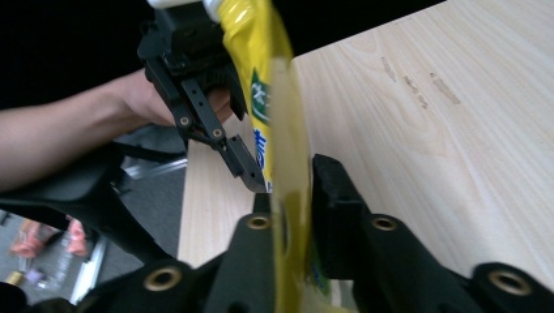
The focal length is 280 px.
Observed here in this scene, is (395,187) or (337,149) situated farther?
(337,149)

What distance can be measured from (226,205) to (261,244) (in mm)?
225

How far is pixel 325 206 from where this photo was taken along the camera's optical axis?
0.08 metres

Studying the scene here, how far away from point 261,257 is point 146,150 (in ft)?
4.48

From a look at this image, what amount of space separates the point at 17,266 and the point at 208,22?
1700mm

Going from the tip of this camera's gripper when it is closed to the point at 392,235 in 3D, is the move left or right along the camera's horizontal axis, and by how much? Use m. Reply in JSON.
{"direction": "right", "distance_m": 0.019}

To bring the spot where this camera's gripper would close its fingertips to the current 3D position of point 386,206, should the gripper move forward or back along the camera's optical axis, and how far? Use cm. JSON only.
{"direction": "forward", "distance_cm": 11.7}

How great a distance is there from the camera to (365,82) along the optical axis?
0.32 meters

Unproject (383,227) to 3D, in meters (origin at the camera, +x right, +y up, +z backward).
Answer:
(0.027, -0.018, -0.071)

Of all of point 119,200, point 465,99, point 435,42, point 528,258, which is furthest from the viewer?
point 119,200

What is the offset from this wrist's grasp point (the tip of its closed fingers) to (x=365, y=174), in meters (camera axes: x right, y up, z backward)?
(0.071, -0.007, -0.140)

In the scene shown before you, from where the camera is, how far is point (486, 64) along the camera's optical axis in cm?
27.5

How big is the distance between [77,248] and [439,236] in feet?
4.69

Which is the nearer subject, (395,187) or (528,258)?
(528,258)

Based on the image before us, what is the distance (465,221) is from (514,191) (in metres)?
0.04

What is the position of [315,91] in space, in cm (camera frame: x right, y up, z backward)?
(4.7, 7.8, -33.8)

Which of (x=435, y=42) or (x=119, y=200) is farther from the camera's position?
(x=119, y=200)

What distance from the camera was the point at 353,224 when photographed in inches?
2.95

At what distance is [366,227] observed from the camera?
0.07 m

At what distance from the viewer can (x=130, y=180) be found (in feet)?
4.53

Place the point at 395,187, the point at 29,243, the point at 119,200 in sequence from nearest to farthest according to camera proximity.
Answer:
1. the point at 395,187
2. the point at 119,200
3. the point at 29,243

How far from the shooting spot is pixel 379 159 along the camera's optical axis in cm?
25.6

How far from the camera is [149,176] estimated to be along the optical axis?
1.35 meters

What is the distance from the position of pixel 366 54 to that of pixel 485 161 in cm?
18.6

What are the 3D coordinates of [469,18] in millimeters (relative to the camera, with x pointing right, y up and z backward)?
(220, 157, -319)

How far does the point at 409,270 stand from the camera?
5.5 centimetres

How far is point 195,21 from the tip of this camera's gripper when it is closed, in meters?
0.13
